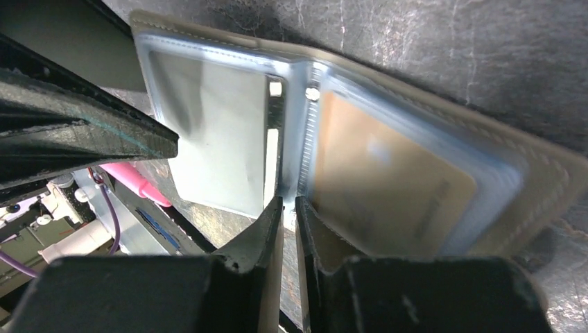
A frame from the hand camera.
Q: which way do i move the gripper sideways to line up with the card holder at (427, 180)?
A: Right.
Q: In the frame, are the gripper jaws left or right of the pale orange-gold card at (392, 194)?
A: Left.
